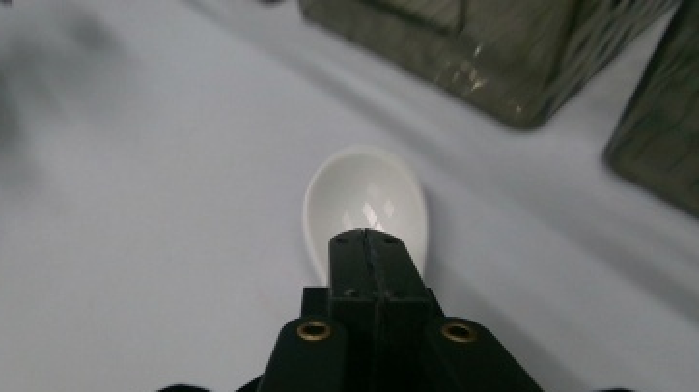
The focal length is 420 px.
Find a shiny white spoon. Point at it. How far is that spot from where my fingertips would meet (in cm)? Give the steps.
Where the fingertips would meet: at (353, 256), depth ≈ 11.2 cm
Shiny white spoon: at (363, 194), depth ≈ 15.2 cm
Forward = object depth - fingertip depth = 15.2 - 11.2 = 4.0 cm
Right of the fingertips ≈ 0.7 cm
Down from the fingertips ≈ -2.0 cm
Distance = √(forward² + right² + down²) = √(4.0² + 0.7² + (-2.0)²) = 4.5 cm
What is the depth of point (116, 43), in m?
0.28
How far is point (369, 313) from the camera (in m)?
0.07
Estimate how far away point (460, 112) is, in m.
0.18
